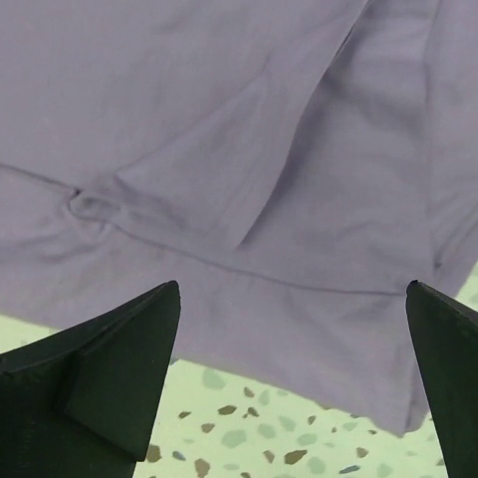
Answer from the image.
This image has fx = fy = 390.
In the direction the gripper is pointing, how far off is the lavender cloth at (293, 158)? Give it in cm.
That'd be 10.1 cm.
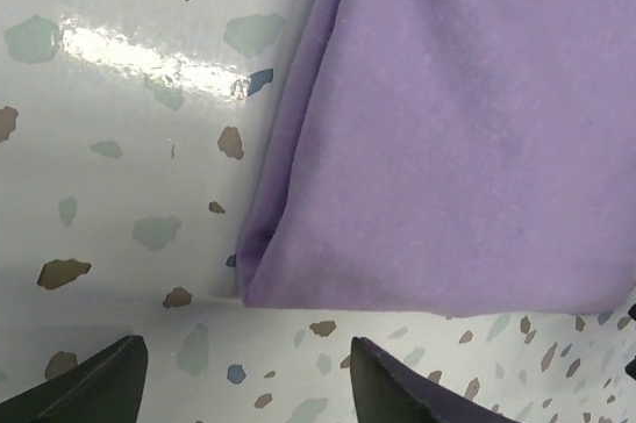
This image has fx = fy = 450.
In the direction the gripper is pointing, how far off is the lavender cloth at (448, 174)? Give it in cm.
That'd be 5.9 cm.
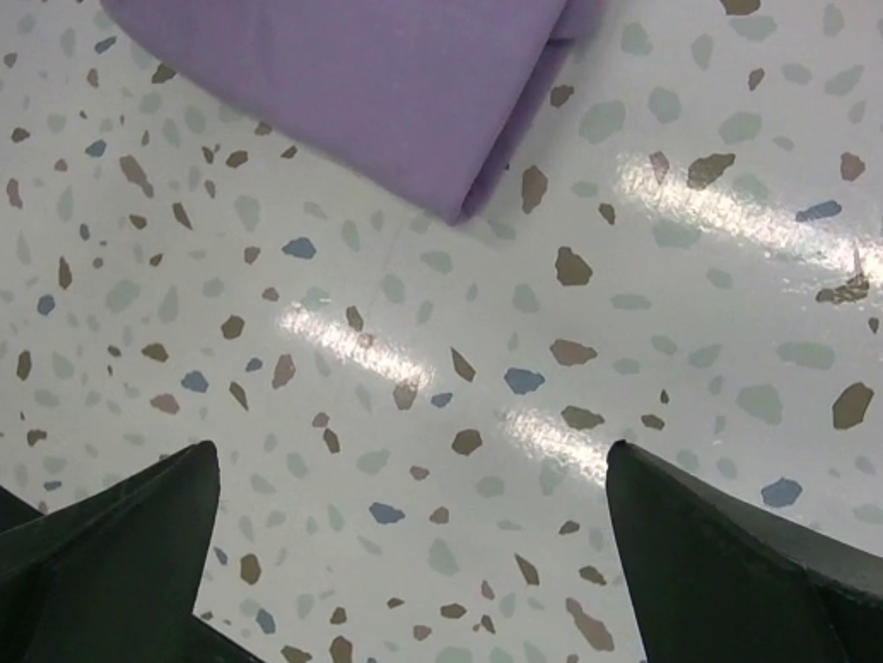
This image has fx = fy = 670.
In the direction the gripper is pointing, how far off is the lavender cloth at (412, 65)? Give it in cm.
That'd be 21.2 cm.
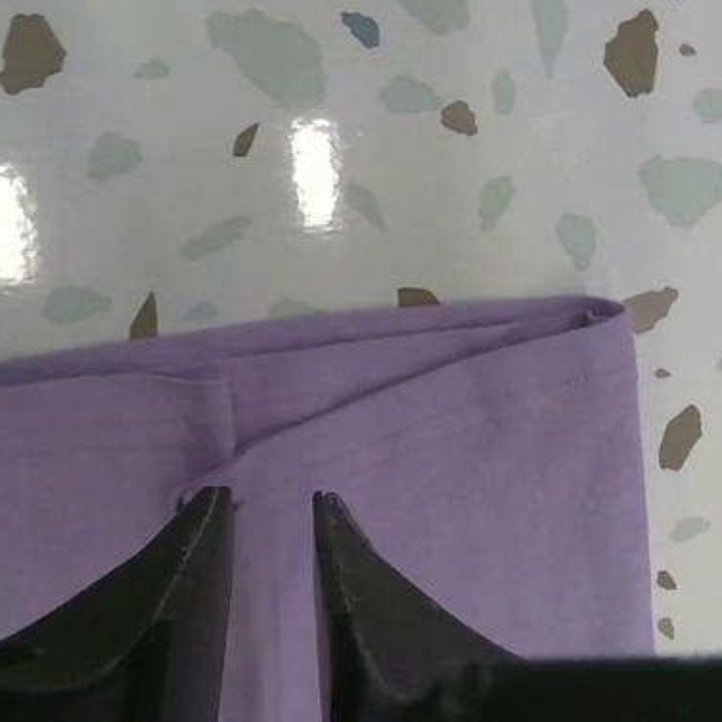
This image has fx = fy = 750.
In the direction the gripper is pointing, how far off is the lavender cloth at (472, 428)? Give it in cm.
That'd be 5.4 cm.
